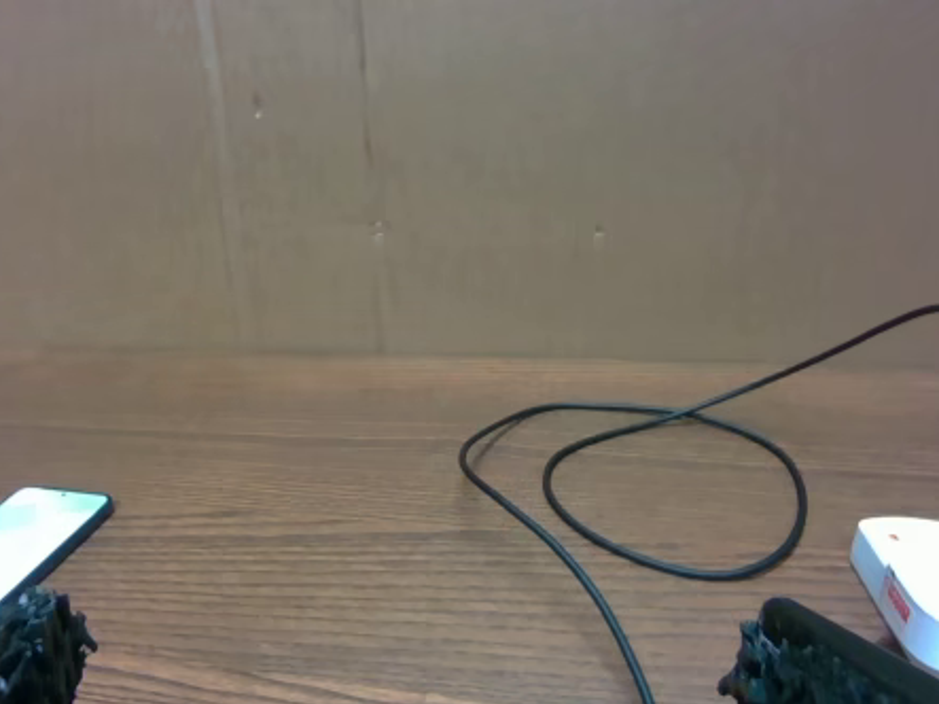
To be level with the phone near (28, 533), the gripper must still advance 265 mm.
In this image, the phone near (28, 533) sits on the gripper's left.
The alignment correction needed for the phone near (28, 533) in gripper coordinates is 240 mm to the left and 187 mm down.
